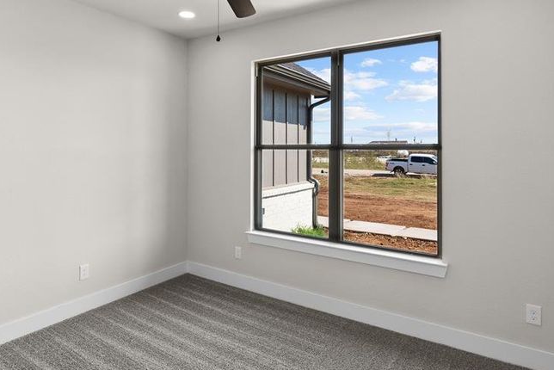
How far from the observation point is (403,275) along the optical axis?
9.60 feet

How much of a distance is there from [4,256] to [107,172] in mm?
993

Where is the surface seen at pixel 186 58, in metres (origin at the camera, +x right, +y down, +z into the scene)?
(-0.99, -1.38, 4.01)

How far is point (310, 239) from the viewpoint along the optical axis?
3434 mm

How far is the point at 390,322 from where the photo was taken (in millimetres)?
2983

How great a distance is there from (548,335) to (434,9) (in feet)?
7.36

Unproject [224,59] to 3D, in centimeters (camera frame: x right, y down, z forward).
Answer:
(-53, -128, 375)

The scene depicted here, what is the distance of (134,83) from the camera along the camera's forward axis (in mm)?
3457

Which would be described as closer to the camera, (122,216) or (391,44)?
(391,44)

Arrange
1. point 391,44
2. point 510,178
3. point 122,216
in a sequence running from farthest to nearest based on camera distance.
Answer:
point 122,216 → point 391,44 → point 510,178

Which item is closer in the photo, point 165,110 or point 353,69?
point 353,69

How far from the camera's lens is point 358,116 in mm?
3188

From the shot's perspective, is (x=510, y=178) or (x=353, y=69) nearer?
(x=510, y=178)

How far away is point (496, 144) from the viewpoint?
8.28 feet

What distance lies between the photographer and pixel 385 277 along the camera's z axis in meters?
3.00

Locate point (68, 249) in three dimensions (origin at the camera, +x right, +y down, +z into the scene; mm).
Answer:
(-1702, 524, 3045)

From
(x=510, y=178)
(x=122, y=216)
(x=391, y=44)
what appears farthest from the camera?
(x=122, y=216)

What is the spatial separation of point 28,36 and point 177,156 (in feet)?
5.69

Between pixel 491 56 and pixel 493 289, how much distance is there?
1.54 m

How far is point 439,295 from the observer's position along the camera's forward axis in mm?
2797

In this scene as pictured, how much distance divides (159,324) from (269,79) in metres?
2.40

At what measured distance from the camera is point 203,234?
405 cm

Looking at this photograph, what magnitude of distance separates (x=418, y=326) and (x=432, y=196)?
0.96 m
